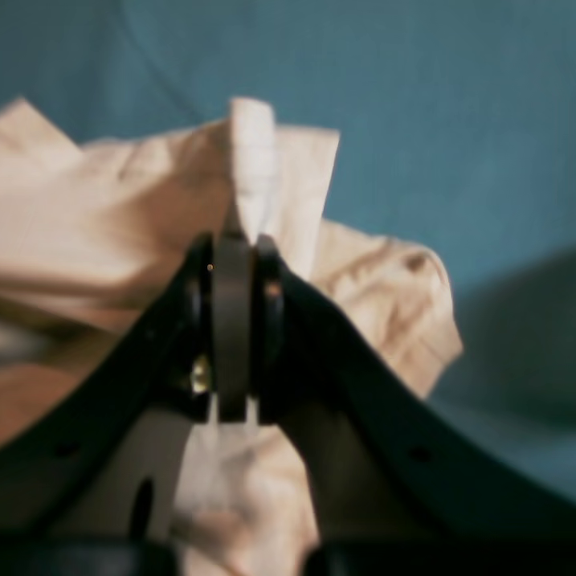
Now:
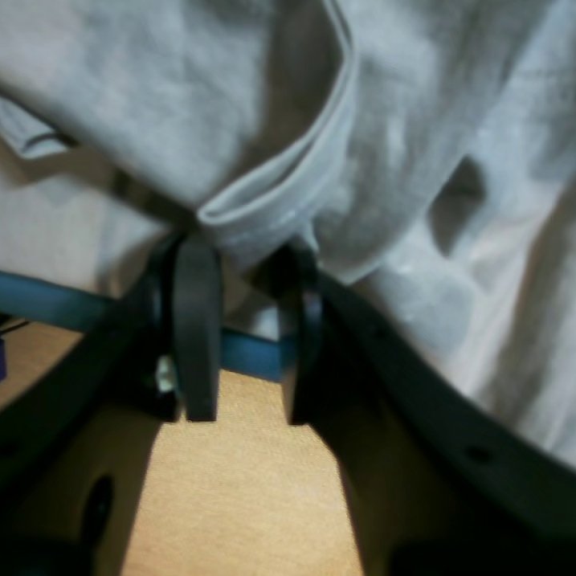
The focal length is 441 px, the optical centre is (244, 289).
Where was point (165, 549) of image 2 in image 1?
out of view
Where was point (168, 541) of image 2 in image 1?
out of view
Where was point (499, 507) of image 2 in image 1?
on the gripper
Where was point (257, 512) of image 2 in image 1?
out of view
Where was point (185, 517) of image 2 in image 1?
out of view
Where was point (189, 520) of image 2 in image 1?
out of view
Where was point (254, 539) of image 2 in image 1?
out of view
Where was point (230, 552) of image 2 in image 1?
out of view
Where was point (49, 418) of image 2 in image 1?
on the gripper
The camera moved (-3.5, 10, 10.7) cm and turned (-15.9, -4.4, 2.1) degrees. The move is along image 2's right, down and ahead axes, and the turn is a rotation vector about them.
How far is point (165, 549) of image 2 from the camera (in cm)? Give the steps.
Match in image 1: out of view, so can't triangulate
Depth ~ 116.4 cm
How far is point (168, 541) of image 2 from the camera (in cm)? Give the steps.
Match in image 1: out of view, so can't triangulate
Depth ~ 115.5 cm
